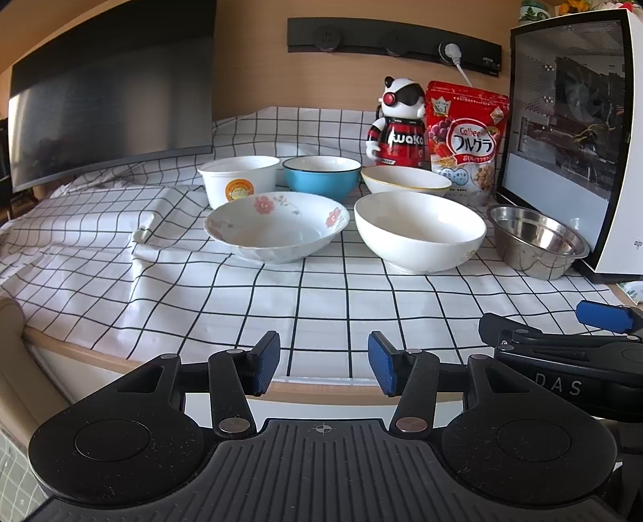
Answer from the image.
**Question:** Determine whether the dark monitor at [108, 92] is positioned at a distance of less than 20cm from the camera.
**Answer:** No

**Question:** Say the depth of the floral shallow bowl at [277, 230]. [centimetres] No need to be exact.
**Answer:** The camera is 43cm from the floral shallow bowl at [277, 230].

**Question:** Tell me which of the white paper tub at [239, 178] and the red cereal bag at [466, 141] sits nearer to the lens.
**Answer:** The closer one is the white paper tub.

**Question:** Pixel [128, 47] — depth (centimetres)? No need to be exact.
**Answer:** 43cm.

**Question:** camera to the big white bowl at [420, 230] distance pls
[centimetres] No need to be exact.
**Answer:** Depth: 41cm.

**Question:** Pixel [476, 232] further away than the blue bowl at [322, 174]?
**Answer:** No

